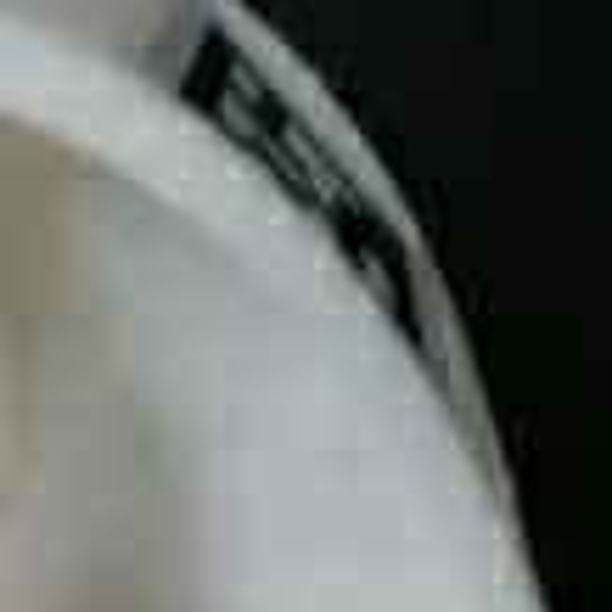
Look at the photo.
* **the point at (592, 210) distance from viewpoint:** 82 mm
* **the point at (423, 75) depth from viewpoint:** 81 mm
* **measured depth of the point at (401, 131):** 82 mm
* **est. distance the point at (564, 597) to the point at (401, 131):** 32 mm
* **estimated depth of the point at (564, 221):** 82 mm
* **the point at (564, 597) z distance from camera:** 89 mm
